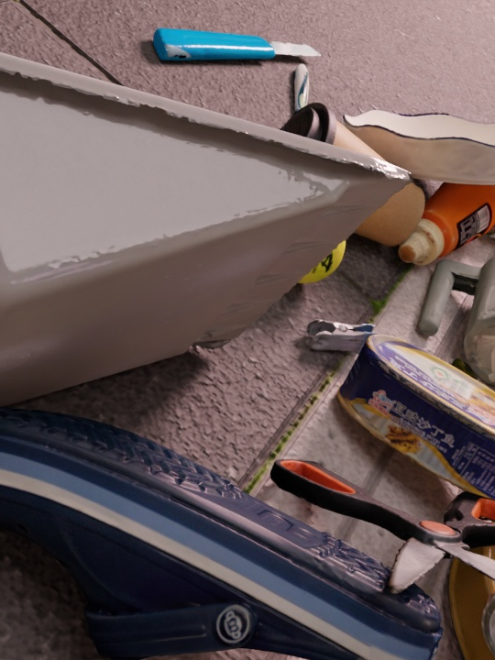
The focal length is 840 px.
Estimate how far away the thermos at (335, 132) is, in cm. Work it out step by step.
Edges: (285, 122), (413, 231)
True size parallel to the image plane ≈ 14.3 cm
Apparent size = √((413 − 285)² + (231 − 122)²) = 168 px
Distance = focal length × true size / apparent size = 840 × 14.3 / 168 = 71.5 cm
